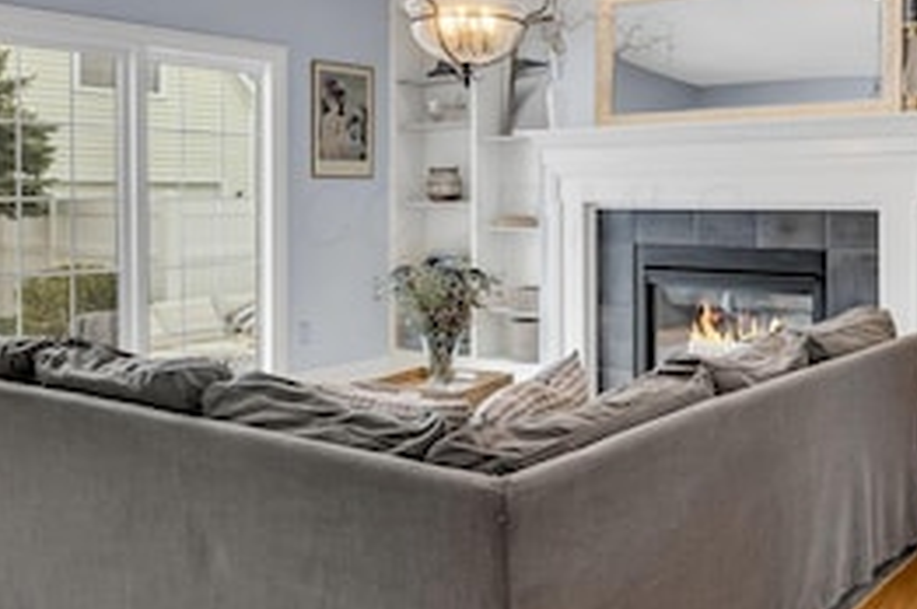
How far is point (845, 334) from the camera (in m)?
3.314
